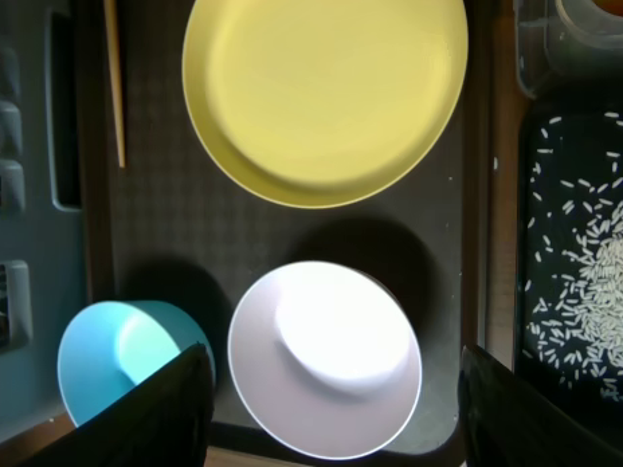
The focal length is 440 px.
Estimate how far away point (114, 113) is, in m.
0.338
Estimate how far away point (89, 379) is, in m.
0.333
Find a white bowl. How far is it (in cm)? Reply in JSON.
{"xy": [324, 353], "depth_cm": 30.1}
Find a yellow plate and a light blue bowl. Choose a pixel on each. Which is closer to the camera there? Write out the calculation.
Yellow plate: at (324, 63), depth ≈ 28.3 cm
Light blue bowl: at (124, 340), depth ≈ 35.1 cm
Compare the depths: 28.3 < 35.1
Closer: yellow plate
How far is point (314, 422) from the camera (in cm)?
28.1
